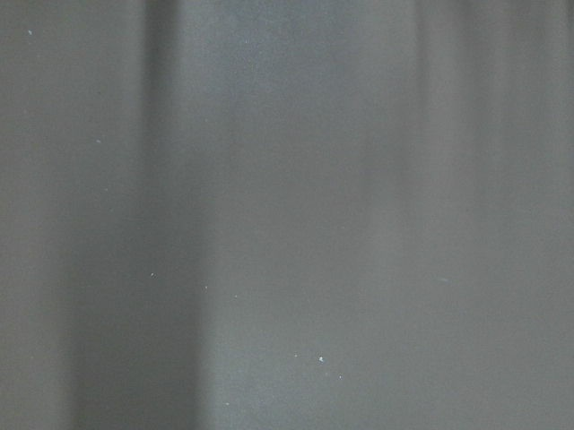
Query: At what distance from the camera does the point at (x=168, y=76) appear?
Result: Depth: 11.8 in.
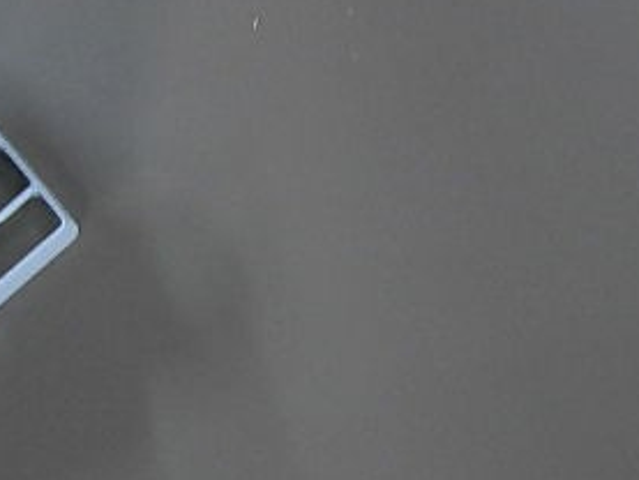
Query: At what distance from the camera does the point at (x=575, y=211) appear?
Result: Depth: 18.4 in.
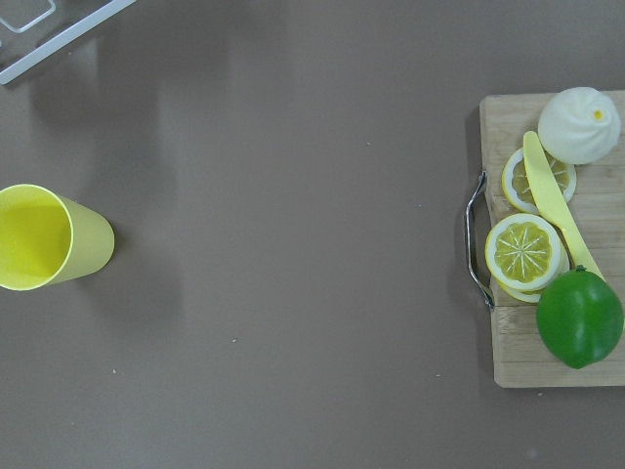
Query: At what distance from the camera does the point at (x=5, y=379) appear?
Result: Depth: 15.7 in.
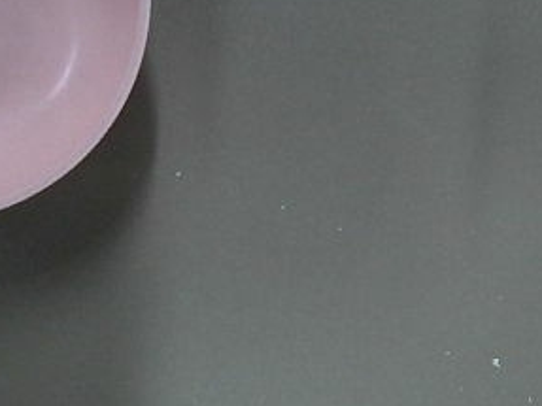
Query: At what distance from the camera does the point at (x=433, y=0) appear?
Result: Depth: 12.5 in.
